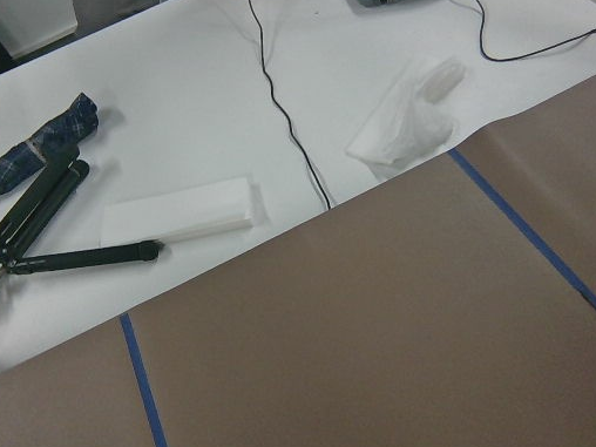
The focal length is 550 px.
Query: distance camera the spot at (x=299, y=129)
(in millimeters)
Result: around 811 mm
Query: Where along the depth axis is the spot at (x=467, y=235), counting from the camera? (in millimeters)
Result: around 552 mm
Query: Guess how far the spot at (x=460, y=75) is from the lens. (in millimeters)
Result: around 806 mm
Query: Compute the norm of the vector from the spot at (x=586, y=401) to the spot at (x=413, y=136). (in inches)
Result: around 15.4 in
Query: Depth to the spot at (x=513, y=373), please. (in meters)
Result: around 0.475 m
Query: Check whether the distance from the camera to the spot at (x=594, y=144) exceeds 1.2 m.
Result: no
